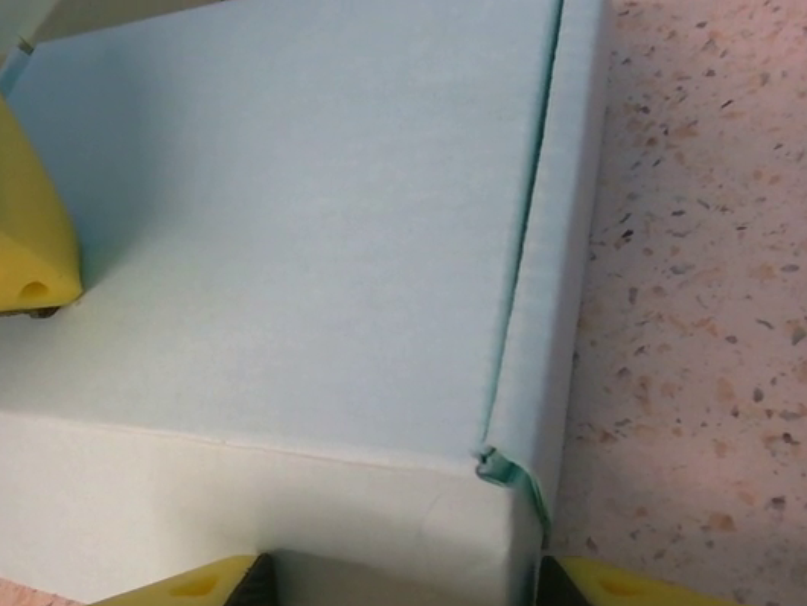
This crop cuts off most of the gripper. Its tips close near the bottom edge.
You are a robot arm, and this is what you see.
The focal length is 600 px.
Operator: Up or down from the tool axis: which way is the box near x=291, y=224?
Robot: up
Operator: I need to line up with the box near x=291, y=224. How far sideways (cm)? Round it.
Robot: left: 2 centimetres
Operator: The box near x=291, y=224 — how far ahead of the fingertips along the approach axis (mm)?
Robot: approx. 29 millimetres
